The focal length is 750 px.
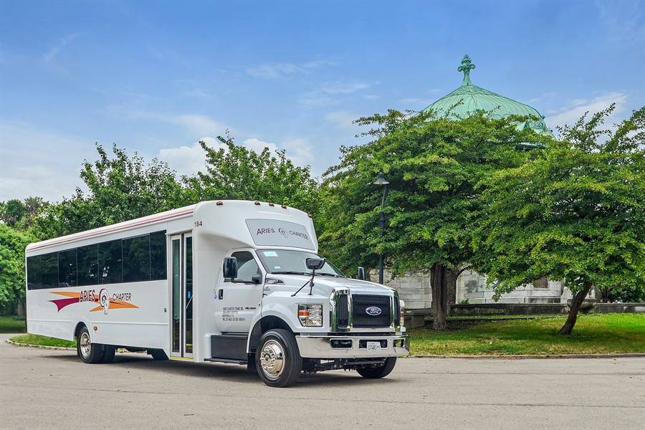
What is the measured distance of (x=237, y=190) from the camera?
31.2 metres

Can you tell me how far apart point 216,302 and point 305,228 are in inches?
94.0

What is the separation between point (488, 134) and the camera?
85.4 feet

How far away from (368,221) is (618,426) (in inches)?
693

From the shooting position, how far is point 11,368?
17.1 metres

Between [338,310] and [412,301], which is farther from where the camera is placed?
[412,301]

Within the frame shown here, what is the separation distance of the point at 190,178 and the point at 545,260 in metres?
17.6

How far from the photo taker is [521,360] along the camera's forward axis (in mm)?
19547

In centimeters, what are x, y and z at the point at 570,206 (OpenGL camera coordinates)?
(753, 25, -2284)

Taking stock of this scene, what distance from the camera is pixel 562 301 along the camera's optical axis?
4684 cm

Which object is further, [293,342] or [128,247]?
[128,247]

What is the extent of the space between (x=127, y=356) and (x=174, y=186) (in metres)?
12.1

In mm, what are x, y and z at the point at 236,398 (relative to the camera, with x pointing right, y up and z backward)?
(-1242, -2644, -10805)

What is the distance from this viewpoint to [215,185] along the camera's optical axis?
3275cm

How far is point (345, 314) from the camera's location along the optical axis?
12078 millimetres

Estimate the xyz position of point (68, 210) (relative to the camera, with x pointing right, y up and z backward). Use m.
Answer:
(-10.54, 0.19, -31.16)

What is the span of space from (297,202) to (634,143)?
13.3 metres

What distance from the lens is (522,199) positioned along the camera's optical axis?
23062mm

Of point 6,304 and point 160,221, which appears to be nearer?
point 160,221

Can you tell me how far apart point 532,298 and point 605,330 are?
19447 mm

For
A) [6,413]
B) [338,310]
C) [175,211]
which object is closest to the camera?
[6,413]

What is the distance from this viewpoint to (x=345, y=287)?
40.0ft

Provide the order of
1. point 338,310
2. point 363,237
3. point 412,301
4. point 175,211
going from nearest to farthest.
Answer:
point 338,310 → point 175,211 → point 363,237 → point 412,301
